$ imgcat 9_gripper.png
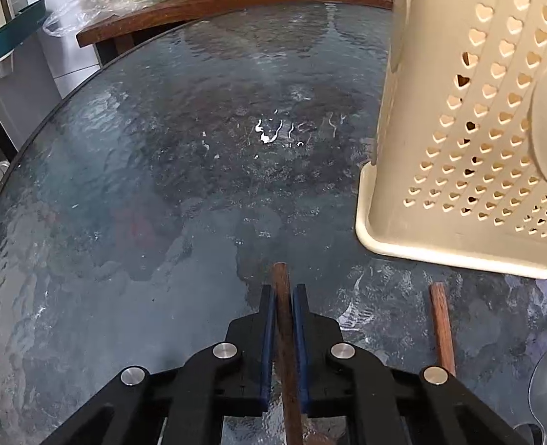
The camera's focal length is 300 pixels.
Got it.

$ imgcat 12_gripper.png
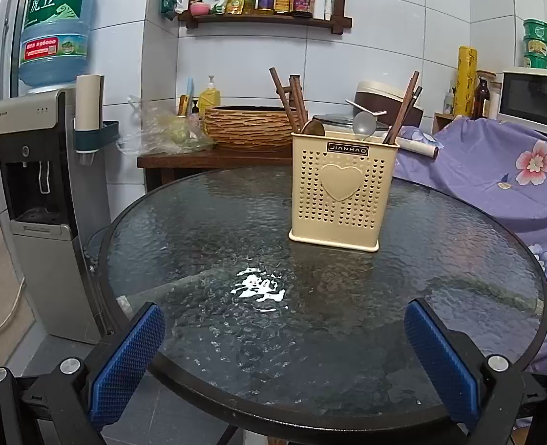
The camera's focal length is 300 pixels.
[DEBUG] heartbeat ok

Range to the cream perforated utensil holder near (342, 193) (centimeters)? 39.4 cm
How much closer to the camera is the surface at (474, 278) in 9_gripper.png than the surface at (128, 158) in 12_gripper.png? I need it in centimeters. 85.7 cm
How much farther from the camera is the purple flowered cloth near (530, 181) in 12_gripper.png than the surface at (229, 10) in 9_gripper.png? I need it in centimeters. 19.1 cm
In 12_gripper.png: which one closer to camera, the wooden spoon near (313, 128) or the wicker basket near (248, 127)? the wooden spoon
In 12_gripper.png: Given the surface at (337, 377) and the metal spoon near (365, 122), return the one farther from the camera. the metal spoon near (365, 122)
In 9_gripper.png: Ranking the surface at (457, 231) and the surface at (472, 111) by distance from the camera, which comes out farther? the surface at (457, 231)
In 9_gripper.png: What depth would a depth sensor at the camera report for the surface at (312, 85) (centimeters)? 23.8 cm
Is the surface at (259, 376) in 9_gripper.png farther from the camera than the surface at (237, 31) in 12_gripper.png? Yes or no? no
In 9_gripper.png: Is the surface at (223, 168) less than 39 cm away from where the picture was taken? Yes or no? yes
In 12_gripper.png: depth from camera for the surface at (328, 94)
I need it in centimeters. 129.0 cm
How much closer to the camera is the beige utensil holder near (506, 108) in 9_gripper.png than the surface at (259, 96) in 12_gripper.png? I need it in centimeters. 122.7 cm
